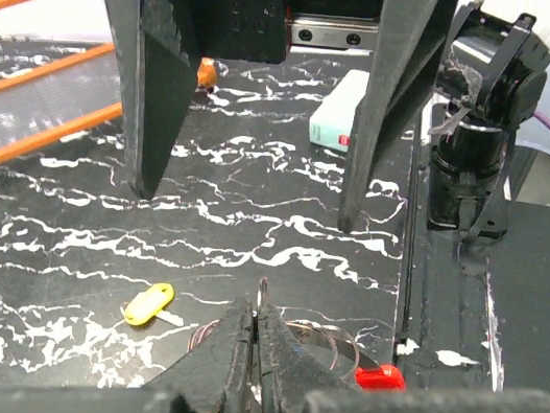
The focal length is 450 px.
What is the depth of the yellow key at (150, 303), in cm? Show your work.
Actual span ≈ 4.8 cm
Edge pixels: (124, 319), (174, 290)
Span in pixels = √((174 - 124)² + (319 - 290)²) = 58 px
Depth = focal length · actual span / span in pixels = 450 · 4.8 / 58 = 37.2 cm
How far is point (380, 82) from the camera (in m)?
0.132
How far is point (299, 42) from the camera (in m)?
0.188
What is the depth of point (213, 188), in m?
0.480
